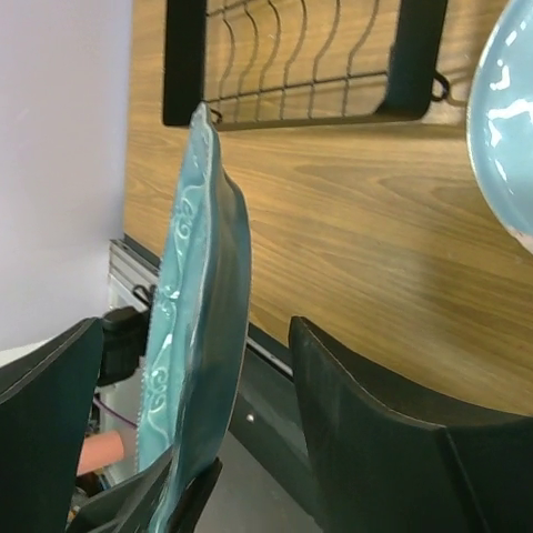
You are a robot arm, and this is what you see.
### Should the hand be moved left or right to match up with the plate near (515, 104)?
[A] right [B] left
[A]

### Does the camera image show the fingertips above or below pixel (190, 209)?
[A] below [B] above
[A]

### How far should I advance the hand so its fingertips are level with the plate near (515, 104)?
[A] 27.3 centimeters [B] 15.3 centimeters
[B]

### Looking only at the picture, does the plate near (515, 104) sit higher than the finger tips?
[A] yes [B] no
[A]

